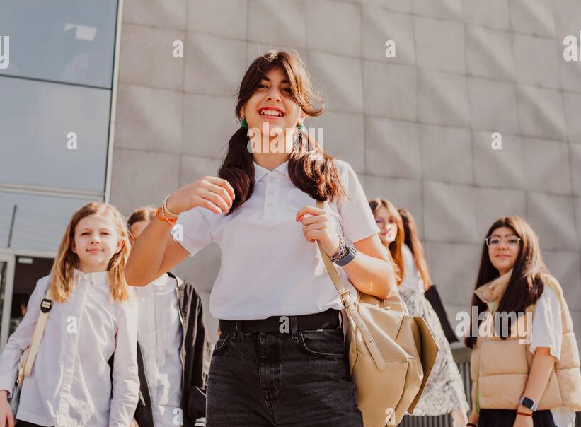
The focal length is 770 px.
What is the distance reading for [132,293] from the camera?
331 centimetres

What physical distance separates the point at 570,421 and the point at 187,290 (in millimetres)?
1951

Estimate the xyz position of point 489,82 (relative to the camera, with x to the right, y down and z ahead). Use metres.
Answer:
(3.51, -2.32, 13.45)

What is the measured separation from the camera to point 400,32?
13.1 metres

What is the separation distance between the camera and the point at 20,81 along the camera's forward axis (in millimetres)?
11014

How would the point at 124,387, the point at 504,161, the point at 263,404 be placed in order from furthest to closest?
the point at 504,161 > the point at 124,387 > the point at 263,404

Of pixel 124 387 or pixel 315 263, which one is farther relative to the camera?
pixel 124 387

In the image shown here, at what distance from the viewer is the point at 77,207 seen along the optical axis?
1097 centimetres

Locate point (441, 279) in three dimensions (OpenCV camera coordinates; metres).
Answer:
(2.42, 1.06, 12.37)

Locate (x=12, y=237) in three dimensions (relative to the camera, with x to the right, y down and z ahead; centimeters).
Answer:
(-381, 32, 1047)

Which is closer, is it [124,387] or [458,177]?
[124,387]

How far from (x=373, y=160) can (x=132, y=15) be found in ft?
14.6

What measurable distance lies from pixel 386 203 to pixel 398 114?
816cm

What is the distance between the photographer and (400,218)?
5.09 metres

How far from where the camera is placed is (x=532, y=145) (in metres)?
13.4

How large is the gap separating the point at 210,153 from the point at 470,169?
448 cm

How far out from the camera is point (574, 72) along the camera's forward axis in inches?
553

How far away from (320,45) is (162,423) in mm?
9878

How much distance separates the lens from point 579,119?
1382 centimetres

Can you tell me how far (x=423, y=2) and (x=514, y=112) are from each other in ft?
8.29

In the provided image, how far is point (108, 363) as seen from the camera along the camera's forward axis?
318 centimetres

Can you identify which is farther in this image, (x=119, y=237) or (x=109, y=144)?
(x=109, y=144)

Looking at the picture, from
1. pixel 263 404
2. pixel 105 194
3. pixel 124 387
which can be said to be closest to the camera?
pixel 263 404
